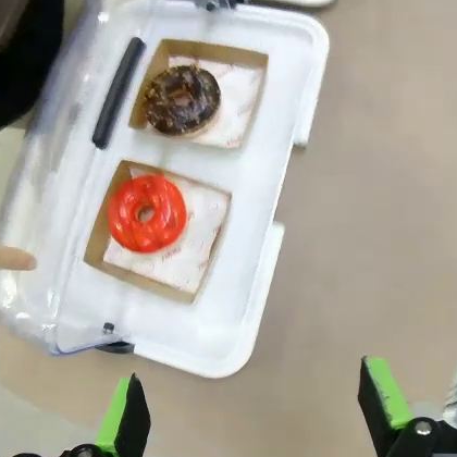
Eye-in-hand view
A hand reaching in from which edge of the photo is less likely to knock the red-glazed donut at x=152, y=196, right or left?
Right
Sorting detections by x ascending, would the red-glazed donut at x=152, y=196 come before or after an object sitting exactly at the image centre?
Before
